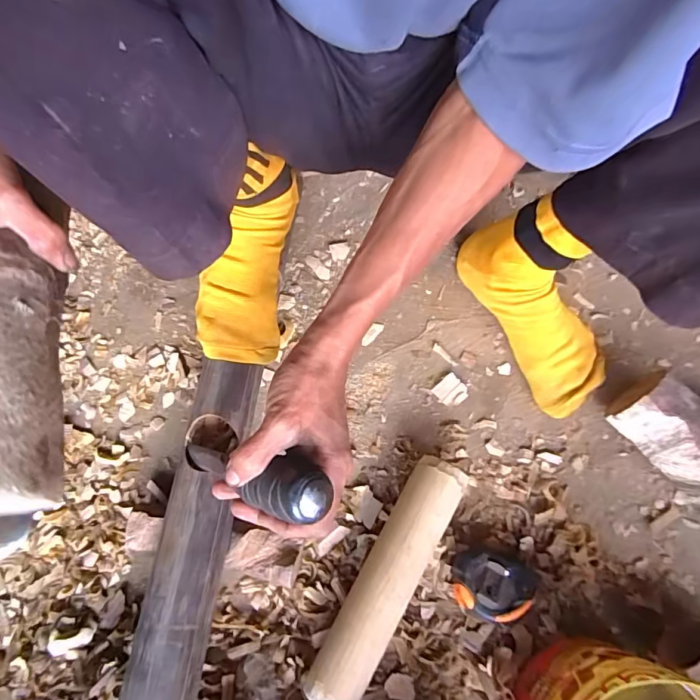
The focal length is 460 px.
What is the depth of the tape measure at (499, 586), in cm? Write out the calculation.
Edges: (449, 583), (538, 583)
Real span ≈ 8.3 cm
Span in pixels = 538 − 449 = 89 px
Depth = focal length × real span ÷ span in pixels = 460 × 8.3 ÷ 89 = 42.9 cm
